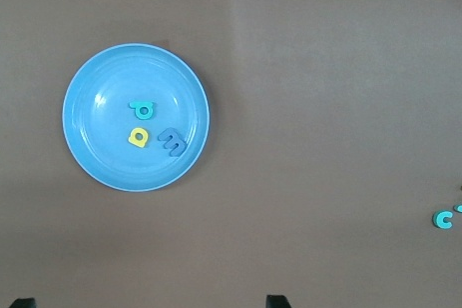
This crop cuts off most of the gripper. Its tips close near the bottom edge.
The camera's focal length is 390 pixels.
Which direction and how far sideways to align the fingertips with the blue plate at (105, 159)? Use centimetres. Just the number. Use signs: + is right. -9.2
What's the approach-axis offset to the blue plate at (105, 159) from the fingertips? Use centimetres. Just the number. 38.0
